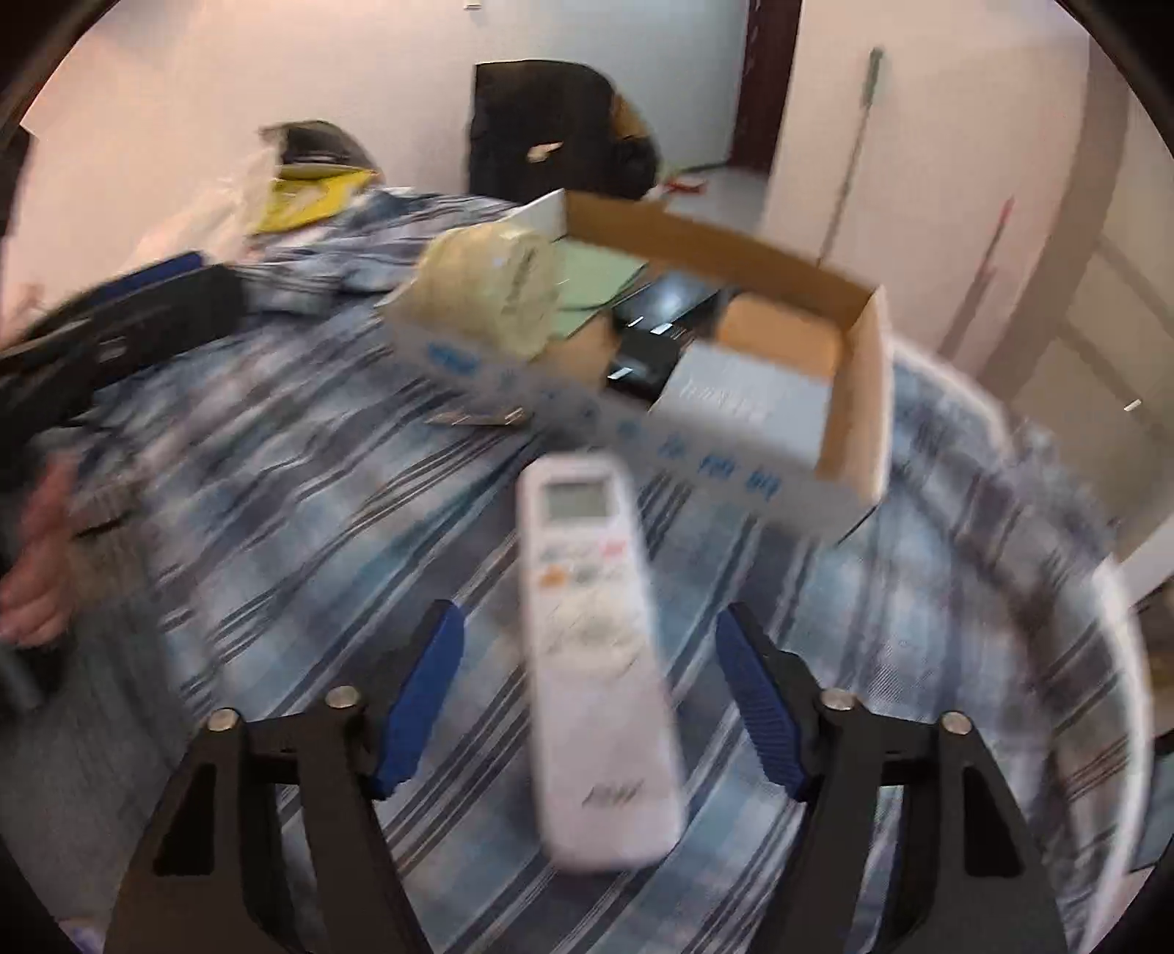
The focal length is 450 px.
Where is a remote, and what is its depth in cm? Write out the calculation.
Location: (587, 646)
Opposite edges: (525, 669), (659, 653)
Apparent size = sqrt((659 - 525)**2 + (669 - 653)**2) = 135 px
Physical size ~ 3.4 cm
Distance = focal length * physical size / apparent size = 450 * 3.4 / 135 = 11.3 cm
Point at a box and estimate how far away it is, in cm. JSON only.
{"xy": [855, 381], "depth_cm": 21.9}
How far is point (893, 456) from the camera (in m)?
0.205
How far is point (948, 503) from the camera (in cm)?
18.4
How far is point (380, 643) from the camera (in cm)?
14.5
